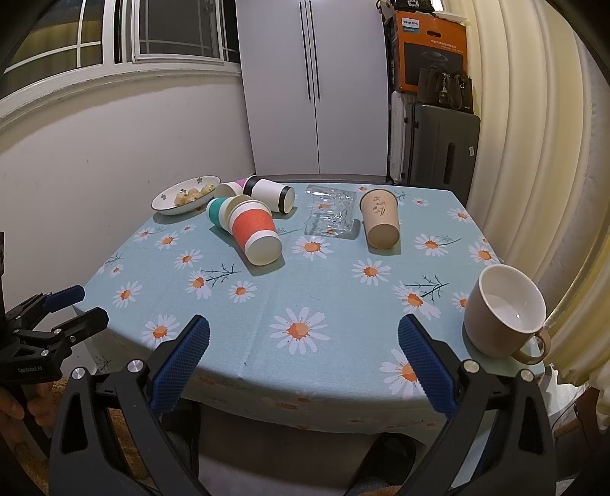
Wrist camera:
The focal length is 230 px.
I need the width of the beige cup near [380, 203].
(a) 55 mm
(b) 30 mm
a
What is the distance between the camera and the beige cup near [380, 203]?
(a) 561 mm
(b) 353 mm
b
